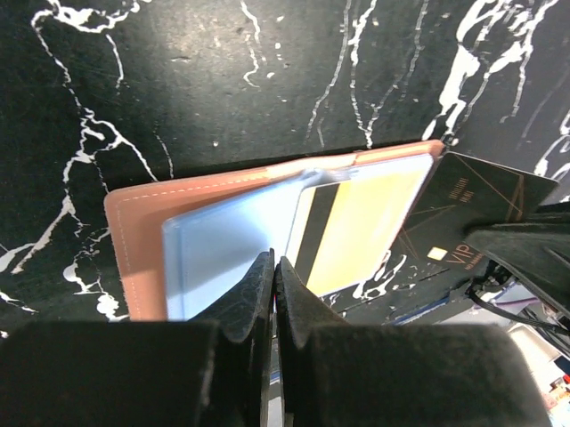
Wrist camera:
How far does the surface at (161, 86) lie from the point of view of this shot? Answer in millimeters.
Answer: Approximately 100 millimetres
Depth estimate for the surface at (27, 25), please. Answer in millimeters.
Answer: Approximately 78 millimetres
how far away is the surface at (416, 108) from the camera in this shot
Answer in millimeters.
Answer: Approximately 156 millimetres
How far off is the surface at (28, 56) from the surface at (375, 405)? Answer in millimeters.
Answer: Approximately 101 millimetres
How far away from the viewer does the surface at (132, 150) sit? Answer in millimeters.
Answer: Approximately 109 millimetres
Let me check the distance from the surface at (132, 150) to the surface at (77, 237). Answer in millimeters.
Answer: Approximately 39 millimetres
